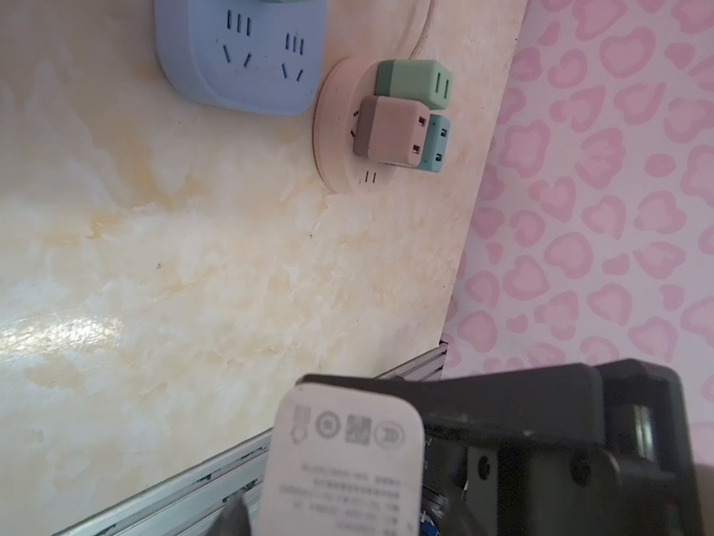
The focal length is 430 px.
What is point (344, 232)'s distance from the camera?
0.400m

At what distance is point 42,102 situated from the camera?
0.569 ft

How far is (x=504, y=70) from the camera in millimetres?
681

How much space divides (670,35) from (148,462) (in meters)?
0.837

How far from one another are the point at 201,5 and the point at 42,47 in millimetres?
67

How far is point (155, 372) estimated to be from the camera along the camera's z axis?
0.830ft

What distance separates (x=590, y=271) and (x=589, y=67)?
0.308 metres

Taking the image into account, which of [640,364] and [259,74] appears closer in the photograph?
[640,364]

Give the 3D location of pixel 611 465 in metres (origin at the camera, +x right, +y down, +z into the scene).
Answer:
(0.060, 0.044, 0.103)

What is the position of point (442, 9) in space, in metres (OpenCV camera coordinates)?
(0.088, -0.252, 0.457)

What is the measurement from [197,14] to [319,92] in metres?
0.135

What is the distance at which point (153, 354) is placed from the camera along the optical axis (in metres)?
0.249

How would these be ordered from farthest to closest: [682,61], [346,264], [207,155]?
[682,61]
[346,264]
[207,155]

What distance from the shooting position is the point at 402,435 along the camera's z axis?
3.42 inches

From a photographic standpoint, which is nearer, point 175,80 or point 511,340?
point 175,80

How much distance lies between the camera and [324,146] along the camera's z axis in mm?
323

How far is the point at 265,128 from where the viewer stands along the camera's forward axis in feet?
0.928

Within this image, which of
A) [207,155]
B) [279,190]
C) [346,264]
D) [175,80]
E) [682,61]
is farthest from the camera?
[682,61]

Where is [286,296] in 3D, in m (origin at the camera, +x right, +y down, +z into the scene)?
(-0.059, 0.022, 0.346)

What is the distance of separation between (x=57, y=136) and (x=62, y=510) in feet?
0.606

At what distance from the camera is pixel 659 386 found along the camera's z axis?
119 mm

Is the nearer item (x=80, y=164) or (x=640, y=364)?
(x=640, y=364)

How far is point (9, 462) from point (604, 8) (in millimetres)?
884
